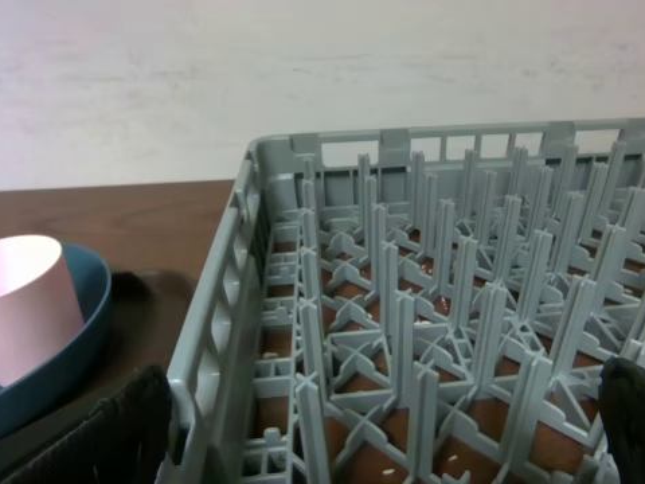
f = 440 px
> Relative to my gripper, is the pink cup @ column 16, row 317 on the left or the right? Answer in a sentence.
The pink cup @ column 16, row 317 lies to the gripper's left.
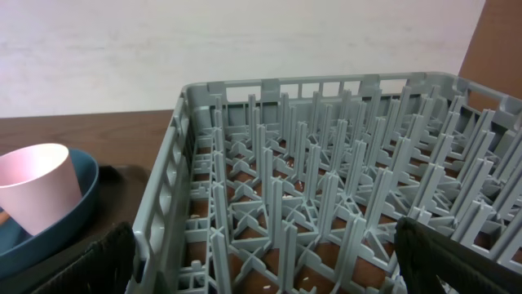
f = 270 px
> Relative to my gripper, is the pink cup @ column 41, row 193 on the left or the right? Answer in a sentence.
The pink cup @ column 41, row 193 lies to the gripper's left.
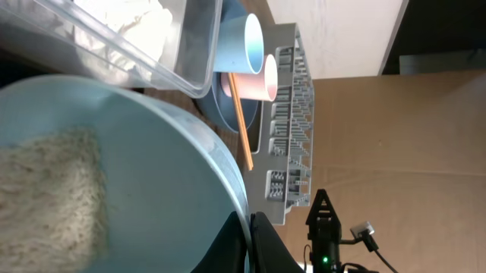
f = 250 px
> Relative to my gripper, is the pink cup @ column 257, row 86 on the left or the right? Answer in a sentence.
The pink cup @ column 257, row 86 lies to the gripper's right.
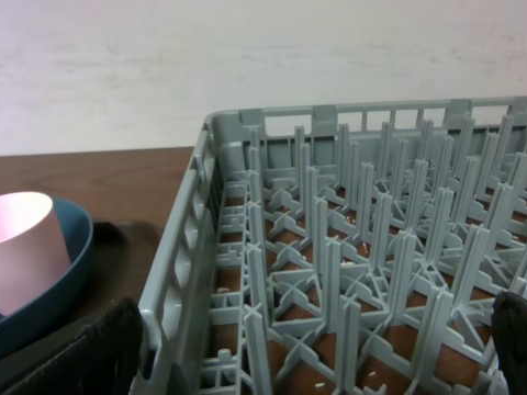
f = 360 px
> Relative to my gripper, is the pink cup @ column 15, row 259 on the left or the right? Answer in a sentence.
The pink cup @ column 15, row 259 lies to the gripper's left.
